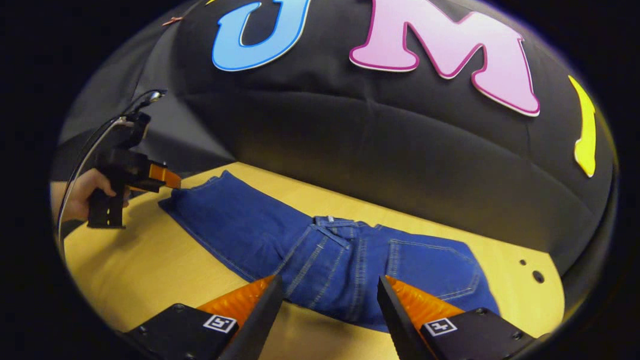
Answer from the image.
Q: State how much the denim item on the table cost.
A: Can't tell from the photo.
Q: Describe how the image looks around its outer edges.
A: Dark, with curved fisheye-style vignetting.
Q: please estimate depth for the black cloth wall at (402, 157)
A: 35.4 cm
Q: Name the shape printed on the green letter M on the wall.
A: The M is pink, with no shape visible on it.
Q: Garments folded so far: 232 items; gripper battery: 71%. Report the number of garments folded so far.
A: 232 items
